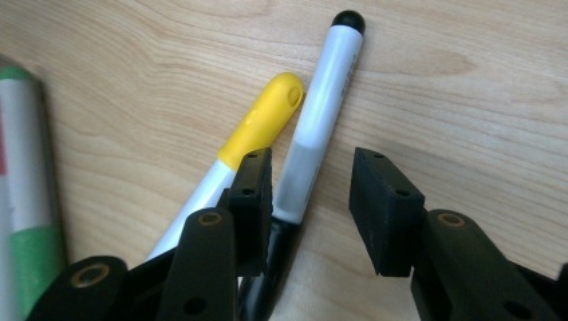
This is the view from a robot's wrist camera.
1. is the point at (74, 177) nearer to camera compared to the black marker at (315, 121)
no
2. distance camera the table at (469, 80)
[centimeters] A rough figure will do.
Roughly 12 centimeters.
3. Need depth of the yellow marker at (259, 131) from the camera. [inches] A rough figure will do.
Estimated at 5 inches.
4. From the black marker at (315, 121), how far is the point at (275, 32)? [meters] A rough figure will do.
approx 0.05 meters
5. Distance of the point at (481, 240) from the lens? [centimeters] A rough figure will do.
Maybe 6 centimeters.
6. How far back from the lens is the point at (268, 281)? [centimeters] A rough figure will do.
About 11 centimeters.
